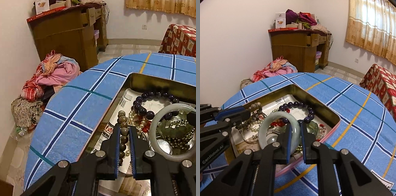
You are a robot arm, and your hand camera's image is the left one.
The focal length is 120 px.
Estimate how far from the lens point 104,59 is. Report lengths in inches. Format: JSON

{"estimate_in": 66.5}

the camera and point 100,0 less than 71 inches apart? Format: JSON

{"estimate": true}

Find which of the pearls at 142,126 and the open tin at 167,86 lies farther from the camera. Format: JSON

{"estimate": "open tin"}

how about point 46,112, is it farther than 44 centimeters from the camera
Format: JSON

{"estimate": false}

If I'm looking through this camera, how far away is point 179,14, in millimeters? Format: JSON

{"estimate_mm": 1360}

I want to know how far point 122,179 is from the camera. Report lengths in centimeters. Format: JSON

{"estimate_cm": 12.7}

